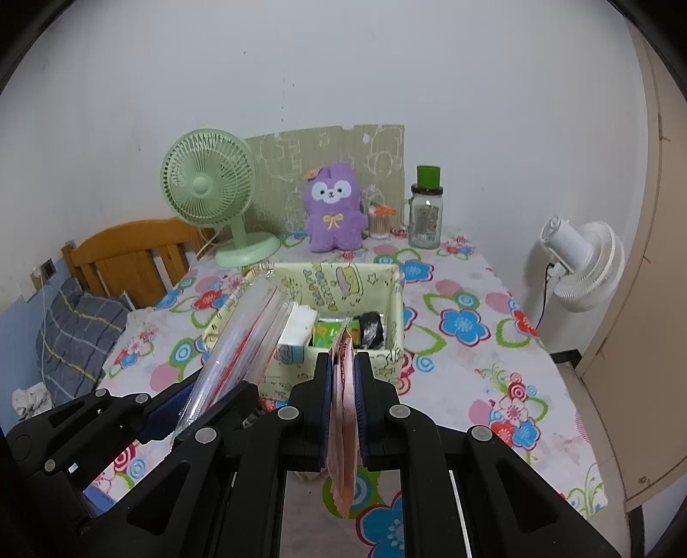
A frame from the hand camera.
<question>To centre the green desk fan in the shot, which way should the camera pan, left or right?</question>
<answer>left</answer>
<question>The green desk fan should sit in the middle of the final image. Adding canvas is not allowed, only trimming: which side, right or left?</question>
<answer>right</answer>
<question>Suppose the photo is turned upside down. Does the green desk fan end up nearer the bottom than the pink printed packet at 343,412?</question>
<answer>yes</answer>
